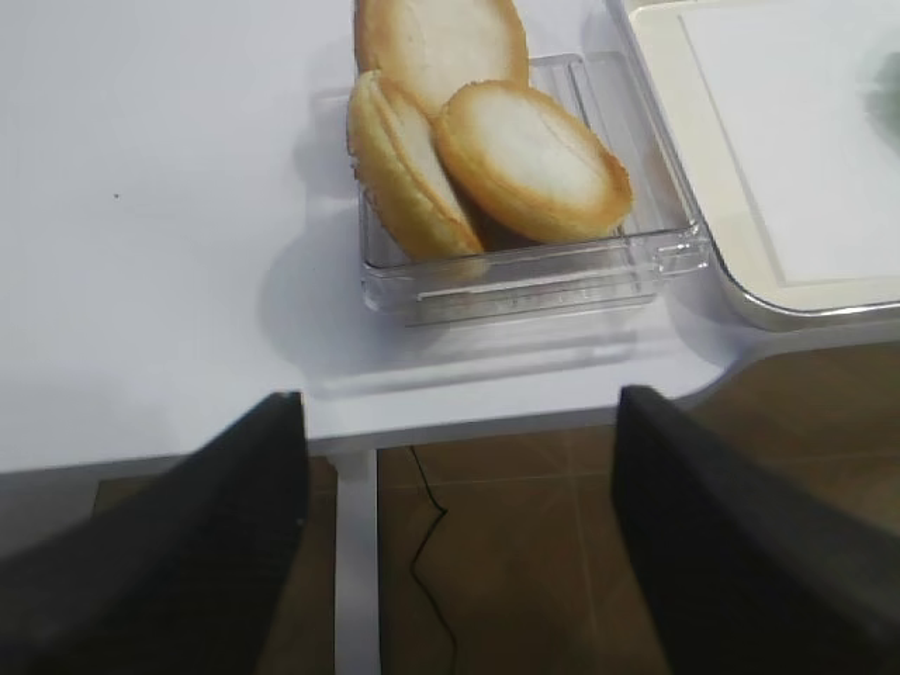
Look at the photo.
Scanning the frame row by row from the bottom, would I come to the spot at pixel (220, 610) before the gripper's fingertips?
Yes.
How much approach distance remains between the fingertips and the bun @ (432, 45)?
Close to 257 mm.
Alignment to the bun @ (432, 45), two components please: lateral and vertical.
Shift 8 mm left and 65 mm up.
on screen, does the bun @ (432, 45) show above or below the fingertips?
In the image, the bun @ (432, 45) is above the fingertips.
